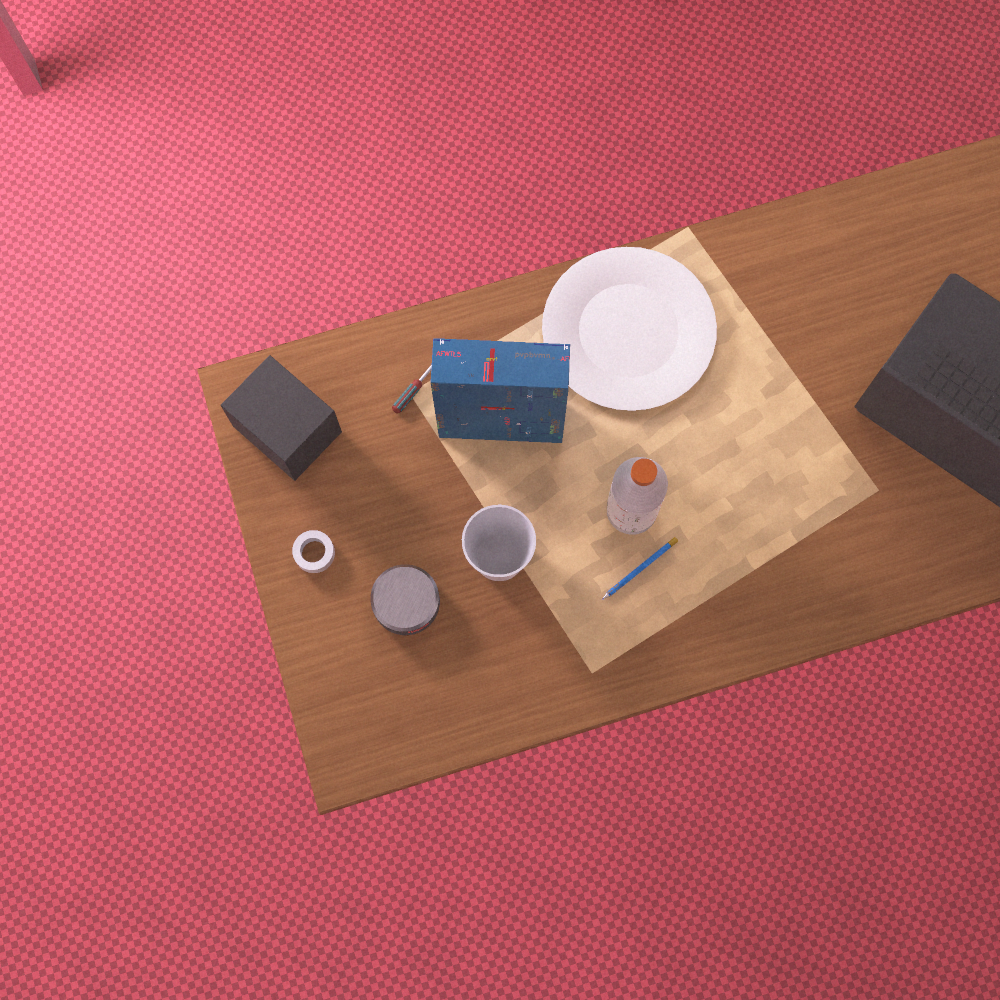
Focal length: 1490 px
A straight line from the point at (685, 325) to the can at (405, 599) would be 0.5 m long.
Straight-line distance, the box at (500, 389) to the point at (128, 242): 1.3 m.
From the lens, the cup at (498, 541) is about 1.9 m away.
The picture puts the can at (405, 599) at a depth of 1.8 m.
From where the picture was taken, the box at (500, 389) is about 1.7 m away.
